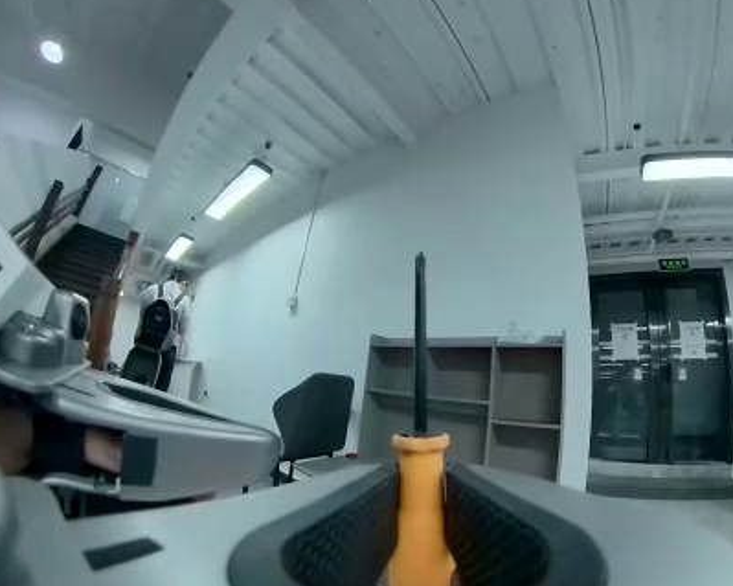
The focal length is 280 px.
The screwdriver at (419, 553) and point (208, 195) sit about 374 centimeters from each other.
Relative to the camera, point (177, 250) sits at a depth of 374 centimeters.
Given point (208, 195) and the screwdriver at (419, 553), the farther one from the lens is point (208, 195).
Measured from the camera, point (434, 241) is 143 centimeters away.
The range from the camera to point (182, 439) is 9 centimeters.
